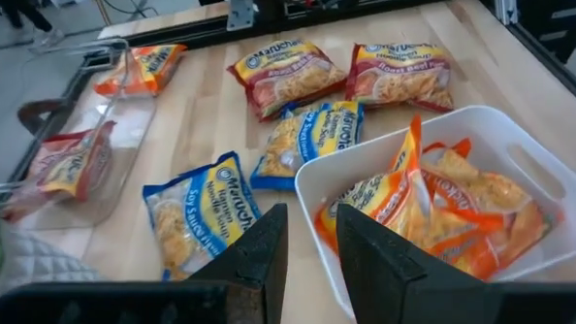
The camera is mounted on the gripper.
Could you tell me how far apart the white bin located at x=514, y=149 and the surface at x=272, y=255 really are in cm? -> 28.2 cm
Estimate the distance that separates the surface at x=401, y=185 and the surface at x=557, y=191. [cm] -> 12.5 cm
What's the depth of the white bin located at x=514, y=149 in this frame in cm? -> 26.8 cm
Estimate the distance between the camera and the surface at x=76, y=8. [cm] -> 333.1 cm
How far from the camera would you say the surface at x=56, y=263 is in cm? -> 25.2 cm
